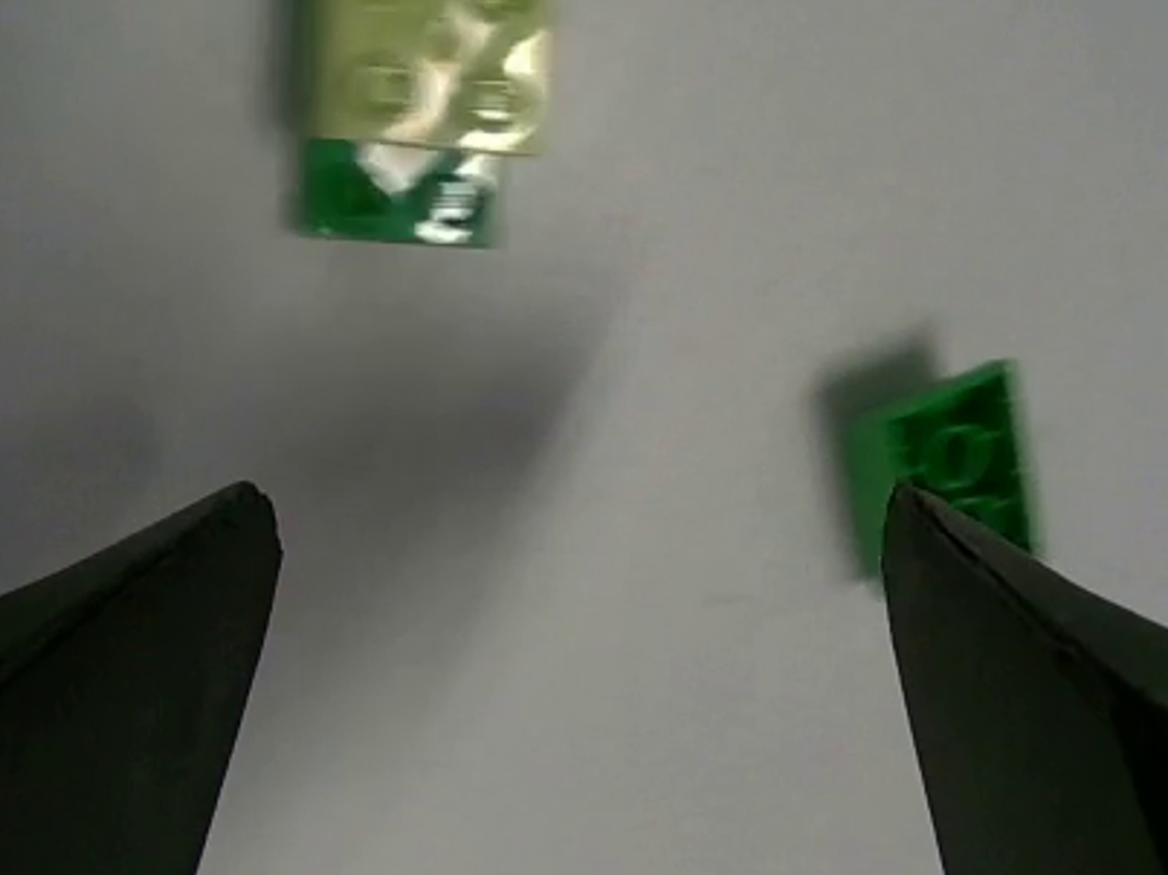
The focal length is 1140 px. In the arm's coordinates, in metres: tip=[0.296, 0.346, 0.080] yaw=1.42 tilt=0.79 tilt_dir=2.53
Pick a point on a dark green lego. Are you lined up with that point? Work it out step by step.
Dark green lego: pixel (949, 441)
Spot straight below the gripper: (443, 411)
Gap right in the image ≈ 0.099 m
Gap up in the image ≈ -0.009 m
Image right, in the arm's axes = (cos(yaw), sin(yaw)) = (cos(1.42), sin(1.42)) = (0.150, 0.989)
Image up, in the arm's axes = (-sin(yaw), cos(yaw)) = (-0.989, 0.150)
Move = gap right · image right + gap up · image up = 0.099 · (0.150, 0.989) + (-0.009) · (-0.989, 0.150) = (0.024, 0.097) m
Target = tip + move = (0.296, 0.346) + (0.024, 0.097) = (0.320, 0.443) m
Length of the move = √(0.024² + 0.097²) = 0.100 m
Lined up (within 0.02 m)? 0.100 ≥ 0.02, so no
